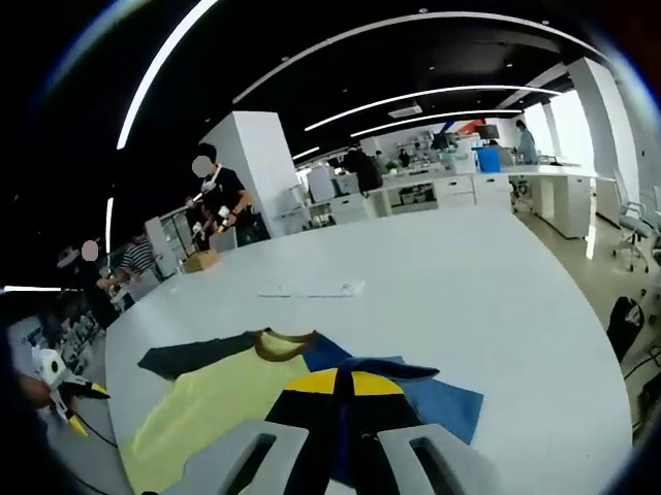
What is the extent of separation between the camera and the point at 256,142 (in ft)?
9.248

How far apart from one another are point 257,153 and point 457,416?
3.530 meters

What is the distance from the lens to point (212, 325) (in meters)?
0.500

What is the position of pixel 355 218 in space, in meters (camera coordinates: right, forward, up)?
(0.197, 2.439, 0.538)

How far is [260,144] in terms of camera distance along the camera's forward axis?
2.888 m

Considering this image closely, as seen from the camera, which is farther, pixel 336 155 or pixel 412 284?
pixel 336 155

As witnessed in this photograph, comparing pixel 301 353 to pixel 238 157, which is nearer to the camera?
pixel 301 353

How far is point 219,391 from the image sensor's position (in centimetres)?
27.2

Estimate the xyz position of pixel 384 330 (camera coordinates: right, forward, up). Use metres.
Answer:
(0.072, 0.326, -0.101)

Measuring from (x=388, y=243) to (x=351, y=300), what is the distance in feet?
0.929

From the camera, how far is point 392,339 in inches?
11.93

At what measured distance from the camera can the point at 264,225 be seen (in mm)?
2955

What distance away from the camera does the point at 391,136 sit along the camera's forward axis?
5.283m

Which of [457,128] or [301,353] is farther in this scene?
[457,128]

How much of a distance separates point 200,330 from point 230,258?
2.609 ft

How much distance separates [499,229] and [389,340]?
48.1 cm

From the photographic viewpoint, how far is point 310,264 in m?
0.693

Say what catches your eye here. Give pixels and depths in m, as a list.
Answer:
- thin white strip (310,291): 0.520 m
